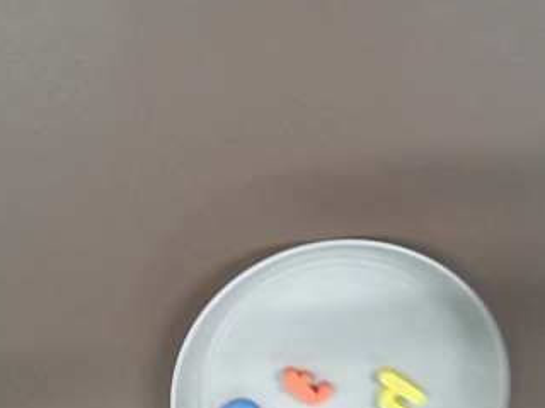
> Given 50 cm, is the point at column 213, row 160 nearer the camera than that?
Yes.
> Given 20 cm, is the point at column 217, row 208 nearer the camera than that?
No.
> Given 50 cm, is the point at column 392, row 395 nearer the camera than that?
Yes.
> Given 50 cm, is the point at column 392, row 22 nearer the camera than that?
Yes.
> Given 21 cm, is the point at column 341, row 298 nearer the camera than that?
No.
